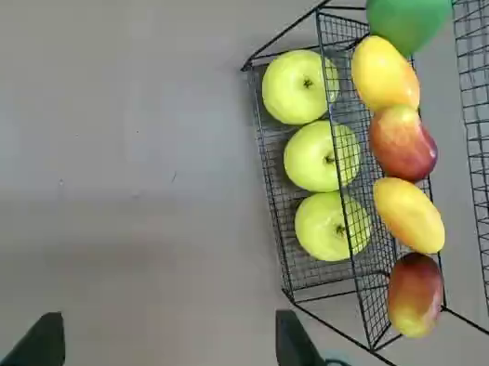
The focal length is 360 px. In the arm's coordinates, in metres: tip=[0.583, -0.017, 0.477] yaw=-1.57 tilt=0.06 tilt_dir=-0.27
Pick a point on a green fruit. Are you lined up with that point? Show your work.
Green fruit: at (408, 3)
Where the gripper would land: (184, 203)
Gap right in the image ≈ 0.218 m
Gap up in the image ≈ 0.217 m
Image right, in the arm's axes = (cos(yaw), sin(yaw)) = (cos(-1.57), sin(-1.57)) = (0.001, -1.000)
Image up, in the arm's axes = (-sin(yaw), cos(yaw)) = (1.000, 0.001)
Move = gap right × image right + gap up × image up = 0.218 × (0.001, -1.000) + 0.217 × (1.000, 0.001) = (0.217, -0.218) m
Goal = tip + move = (0.583, -0.017) + (0.217, -0.218) = (0.800, -0.235) m
Length of the move = √(0.217² + (-0.218)²) = 0.308 m
Lined up (within 0.02 m)? 0.308 ≥ 0.02, so no
